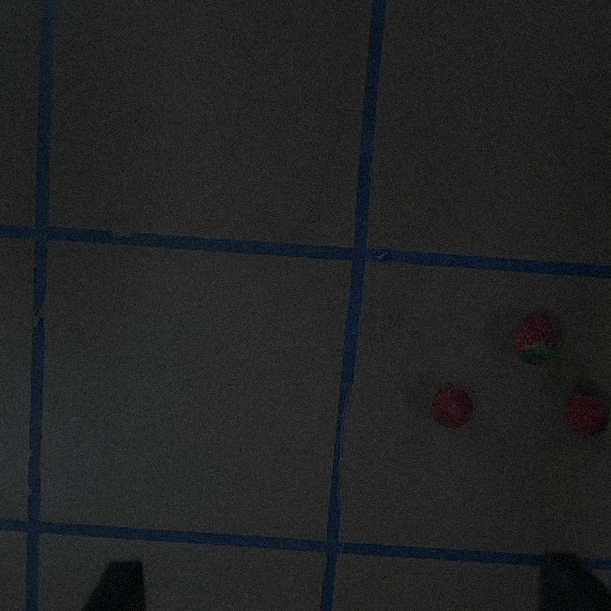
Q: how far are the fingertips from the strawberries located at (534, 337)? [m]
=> Measured from the fingertips, the strawberries located at (534, 337) is 0.37 m away.
